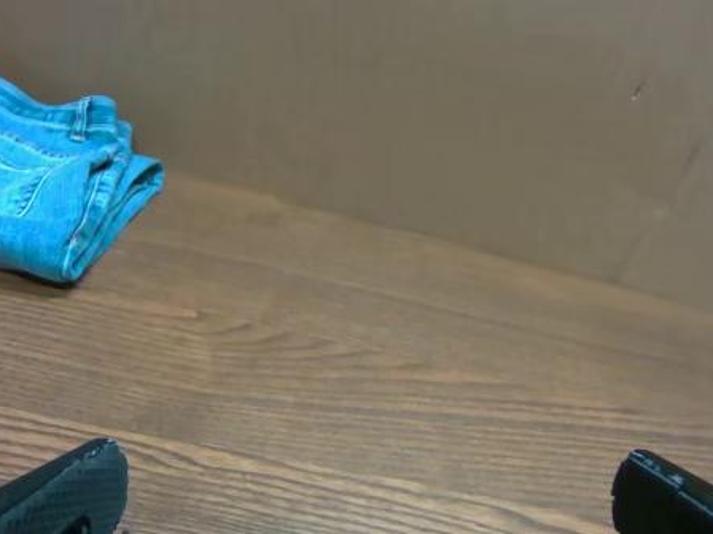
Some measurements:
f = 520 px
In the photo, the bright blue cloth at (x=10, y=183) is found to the left of the gripper.
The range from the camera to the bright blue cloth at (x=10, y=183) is 15.2 in.
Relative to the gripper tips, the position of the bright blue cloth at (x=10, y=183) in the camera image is higher.
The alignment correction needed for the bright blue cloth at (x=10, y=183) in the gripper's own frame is 10.9 in left and 1.1 in down.
